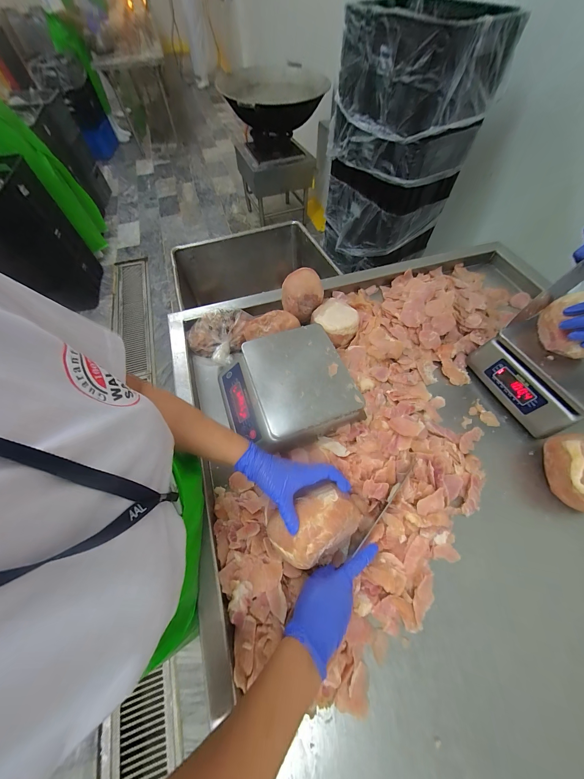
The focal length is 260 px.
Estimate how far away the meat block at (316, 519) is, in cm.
40.1
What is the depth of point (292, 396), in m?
0.489
